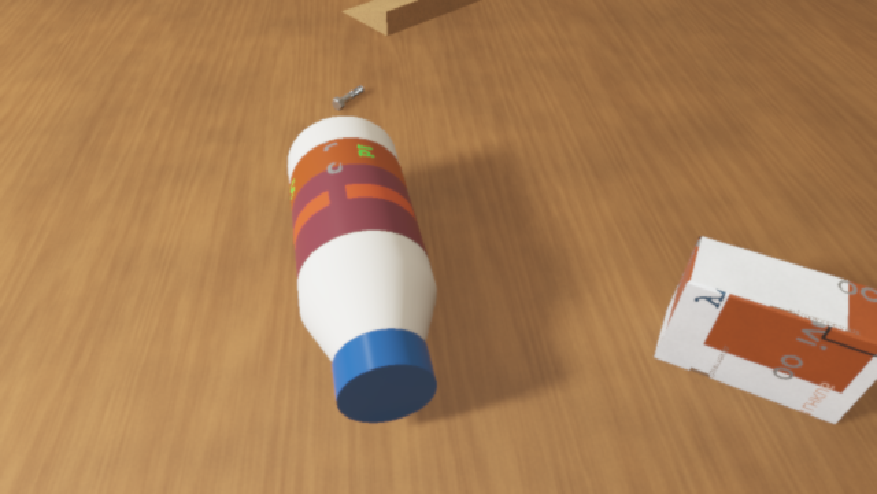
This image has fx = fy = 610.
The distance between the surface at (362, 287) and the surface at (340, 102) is 173 millimetres.
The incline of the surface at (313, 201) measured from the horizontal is 37°.
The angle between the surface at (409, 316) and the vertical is 43°.
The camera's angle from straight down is 46°.
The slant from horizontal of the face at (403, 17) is 90°.
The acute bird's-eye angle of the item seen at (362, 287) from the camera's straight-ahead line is 14°.
